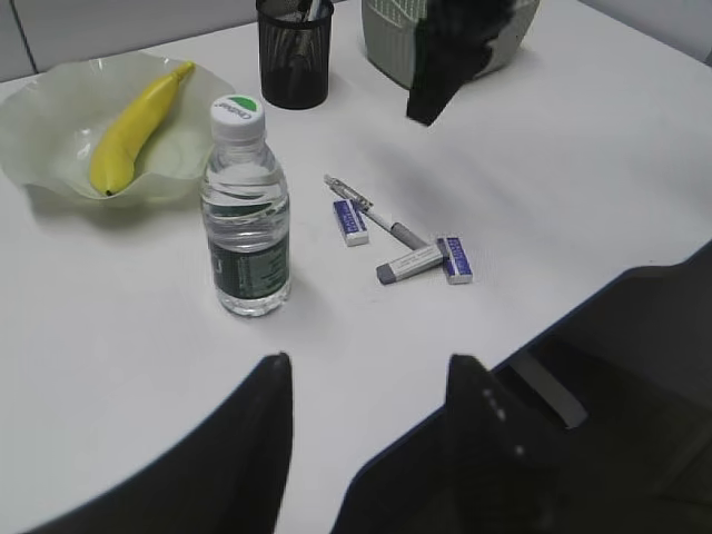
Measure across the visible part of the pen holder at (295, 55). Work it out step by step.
Real span ~ 7.5 cm
Opposite edges: (259, 55), (328, 55)
Span in pixels = 328 - 259 = 69 px
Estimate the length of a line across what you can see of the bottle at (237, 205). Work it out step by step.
Real span ~ 5.6 cm
Opposite edges: (203, 205), (289, 205)
Span in pixels = 289 - 203 = 86 px
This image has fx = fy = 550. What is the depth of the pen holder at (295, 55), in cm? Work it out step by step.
Distance from the camera = focal length * real span / span in pixels = 550 * 7.5 / 69 = 59.8 cm
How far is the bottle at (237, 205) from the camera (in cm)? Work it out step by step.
Distance from the camera = focal length * real span / span in pixels = 550 * 5.6 / 86 = 35.8 cm
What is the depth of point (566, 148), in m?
0.617
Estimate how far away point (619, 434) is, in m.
1.058
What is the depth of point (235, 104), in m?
0.321
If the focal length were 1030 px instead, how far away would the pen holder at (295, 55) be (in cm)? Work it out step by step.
Distance from the camera = focal length * real span / span in pixels = 1030 * 7.5 / 69 = 112.0 cm
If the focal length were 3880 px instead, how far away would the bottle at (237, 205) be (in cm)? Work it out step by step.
Distance from the camera = focal length * real span / span in pixels = 3880 * 5.6 / 86 = 252.7 cm
